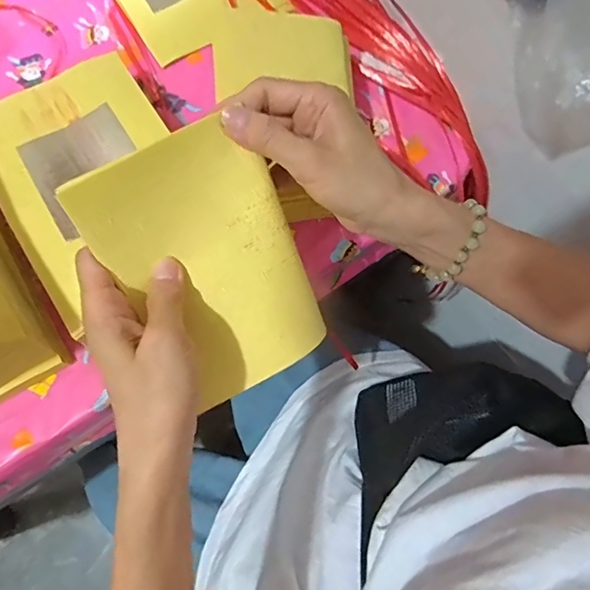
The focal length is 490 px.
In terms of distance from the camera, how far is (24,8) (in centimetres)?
51.6

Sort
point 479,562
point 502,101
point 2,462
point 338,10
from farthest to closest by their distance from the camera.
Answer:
1. point 338,10
2. point 502,101
3. point 2,462
4. point 479,562

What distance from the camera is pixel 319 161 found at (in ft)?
0.896

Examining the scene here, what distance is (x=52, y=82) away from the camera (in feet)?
1.438

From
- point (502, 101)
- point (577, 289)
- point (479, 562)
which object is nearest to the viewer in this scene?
point (479, 562)

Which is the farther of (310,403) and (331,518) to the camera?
(310,403)

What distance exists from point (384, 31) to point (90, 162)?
31.3 centimetres

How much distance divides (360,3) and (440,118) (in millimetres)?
142

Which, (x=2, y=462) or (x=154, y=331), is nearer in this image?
(x=154, y=331)

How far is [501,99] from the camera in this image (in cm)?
44.3

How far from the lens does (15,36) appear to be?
506 millimetres

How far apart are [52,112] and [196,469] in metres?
0.414

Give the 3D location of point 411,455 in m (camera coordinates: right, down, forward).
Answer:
(0.103, 0.141, 0.431)

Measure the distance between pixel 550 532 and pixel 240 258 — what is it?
0.754 ft

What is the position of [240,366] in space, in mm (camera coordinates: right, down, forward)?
(-34, 45, 305)

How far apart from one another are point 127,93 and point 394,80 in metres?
0.258

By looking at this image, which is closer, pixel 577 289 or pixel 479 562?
pixel 479 562

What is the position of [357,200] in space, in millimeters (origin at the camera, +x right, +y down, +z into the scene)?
(36, -55, 282)

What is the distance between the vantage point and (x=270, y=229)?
0.980 feet

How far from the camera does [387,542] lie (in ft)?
1.285

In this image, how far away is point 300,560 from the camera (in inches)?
17.35

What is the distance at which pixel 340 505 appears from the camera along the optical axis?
1.476 feet

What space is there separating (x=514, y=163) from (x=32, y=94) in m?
0.446
